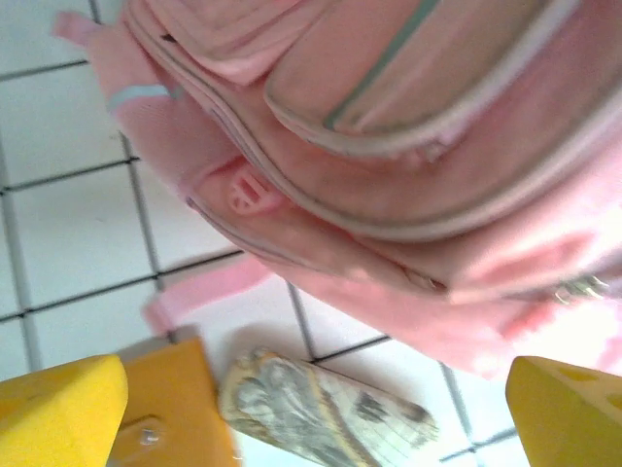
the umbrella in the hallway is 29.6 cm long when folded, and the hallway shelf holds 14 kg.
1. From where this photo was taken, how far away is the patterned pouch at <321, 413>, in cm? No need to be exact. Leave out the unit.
26
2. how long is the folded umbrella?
the folded umbrella is 29.6 cm long.
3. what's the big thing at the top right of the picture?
a pink backpack
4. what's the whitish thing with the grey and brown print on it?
it looks like a patterned pouch, maybe a pencil case.
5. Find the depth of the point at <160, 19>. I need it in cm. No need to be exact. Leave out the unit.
27
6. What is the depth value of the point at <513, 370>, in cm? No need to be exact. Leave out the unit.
9
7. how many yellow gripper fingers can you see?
there are two yellow gripper fingers.
